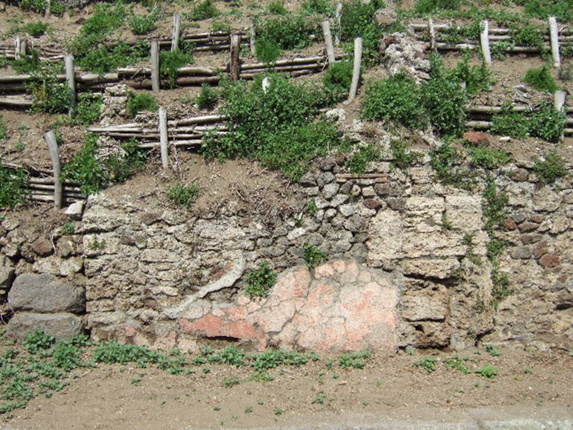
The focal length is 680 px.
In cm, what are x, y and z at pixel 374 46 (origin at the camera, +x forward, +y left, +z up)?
(907, -118, 225)

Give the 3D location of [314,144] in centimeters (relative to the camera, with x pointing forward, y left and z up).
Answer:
(764, -31, 80)

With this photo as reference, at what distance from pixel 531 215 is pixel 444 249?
3.95 feet

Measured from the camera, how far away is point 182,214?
7367 millimetres

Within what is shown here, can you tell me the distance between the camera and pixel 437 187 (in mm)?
7488

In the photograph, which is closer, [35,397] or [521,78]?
[35,397]

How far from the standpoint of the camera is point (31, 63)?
9109mm

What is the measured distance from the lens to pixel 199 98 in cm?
827

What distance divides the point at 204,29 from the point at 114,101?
223cm

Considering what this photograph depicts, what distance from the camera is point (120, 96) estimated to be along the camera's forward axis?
27.7 feet

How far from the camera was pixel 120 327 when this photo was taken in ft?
24.0

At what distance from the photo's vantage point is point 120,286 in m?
7.33

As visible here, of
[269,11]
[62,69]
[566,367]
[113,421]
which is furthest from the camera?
[269,11]

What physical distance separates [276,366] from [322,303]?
822mm

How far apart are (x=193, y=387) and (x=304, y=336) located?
4.22 ft

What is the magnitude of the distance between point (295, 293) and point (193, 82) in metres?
3.32

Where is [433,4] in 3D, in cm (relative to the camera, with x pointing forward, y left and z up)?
(1082, -234, 335)

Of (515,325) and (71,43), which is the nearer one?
(515,325)

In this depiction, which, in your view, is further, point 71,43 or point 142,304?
point 71,43

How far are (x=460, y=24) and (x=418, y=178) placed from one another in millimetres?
3498

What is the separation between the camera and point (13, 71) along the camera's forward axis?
9.21 m

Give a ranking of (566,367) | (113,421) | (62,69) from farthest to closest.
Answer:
1. (62,69)
2. (566,367)
3. (113,421)

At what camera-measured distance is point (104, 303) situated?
24.1 feet
